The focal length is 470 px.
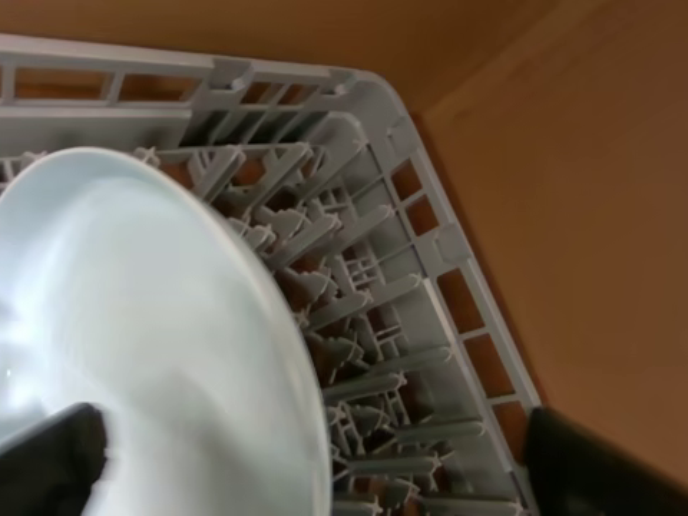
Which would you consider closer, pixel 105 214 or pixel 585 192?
pixel 105 214

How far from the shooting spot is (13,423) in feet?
0.583

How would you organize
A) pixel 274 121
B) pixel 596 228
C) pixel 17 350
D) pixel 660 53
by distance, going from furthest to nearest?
pixel 596 228
pixel 660 53
pixel 274 121
pixel 17 350

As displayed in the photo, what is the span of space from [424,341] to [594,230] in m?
0.217

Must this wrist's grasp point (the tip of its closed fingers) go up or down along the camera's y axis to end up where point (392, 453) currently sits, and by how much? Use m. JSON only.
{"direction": "down", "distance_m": 0.114}

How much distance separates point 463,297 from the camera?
37.1 centimetres

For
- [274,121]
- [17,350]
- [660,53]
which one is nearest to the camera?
[17,350]

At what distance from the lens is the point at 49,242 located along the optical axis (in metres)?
0.162

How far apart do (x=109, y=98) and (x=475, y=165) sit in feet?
1.346

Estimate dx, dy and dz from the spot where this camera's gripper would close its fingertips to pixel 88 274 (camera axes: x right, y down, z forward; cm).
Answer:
(-8.6, -2.9, 6.8)

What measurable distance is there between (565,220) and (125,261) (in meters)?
0.448

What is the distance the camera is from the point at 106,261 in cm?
15.6

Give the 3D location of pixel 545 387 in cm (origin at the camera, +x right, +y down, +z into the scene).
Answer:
(22.2, 14.4, 53.0)

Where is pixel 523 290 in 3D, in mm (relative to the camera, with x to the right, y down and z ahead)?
(200, 36, 533)

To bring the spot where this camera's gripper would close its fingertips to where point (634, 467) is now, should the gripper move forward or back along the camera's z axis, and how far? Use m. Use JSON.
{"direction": "back", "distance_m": 0.025}

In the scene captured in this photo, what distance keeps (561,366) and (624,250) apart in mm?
142

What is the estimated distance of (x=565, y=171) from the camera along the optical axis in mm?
477

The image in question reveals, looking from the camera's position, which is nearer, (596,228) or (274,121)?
(274,121)

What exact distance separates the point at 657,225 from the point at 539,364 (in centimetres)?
19.0

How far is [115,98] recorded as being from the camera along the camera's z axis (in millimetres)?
264

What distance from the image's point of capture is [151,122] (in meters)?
0.288

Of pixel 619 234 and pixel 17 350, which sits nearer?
pixel 17 350

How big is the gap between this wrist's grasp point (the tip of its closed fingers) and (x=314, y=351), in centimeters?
25.0

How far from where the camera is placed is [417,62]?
0.459 metres

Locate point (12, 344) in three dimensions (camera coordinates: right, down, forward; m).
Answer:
(-0.135, 0.035, 0.179)

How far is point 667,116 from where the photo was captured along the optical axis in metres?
0.408

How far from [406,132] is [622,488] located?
0.341 metres
